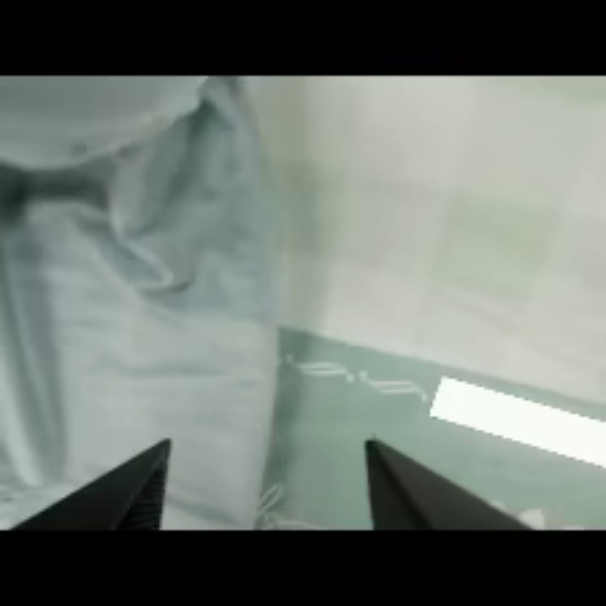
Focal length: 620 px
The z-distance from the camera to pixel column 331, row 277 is 27 cm.
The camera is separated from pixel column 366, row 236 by 26 cm.
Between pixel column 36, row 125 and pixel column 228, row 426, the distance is 18 cm.
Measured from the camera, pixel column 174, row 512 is 39 cm away.
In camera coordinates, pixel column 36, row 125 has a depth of 26 cm.
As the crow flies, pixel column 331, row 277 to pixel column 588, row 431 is 14 cm.
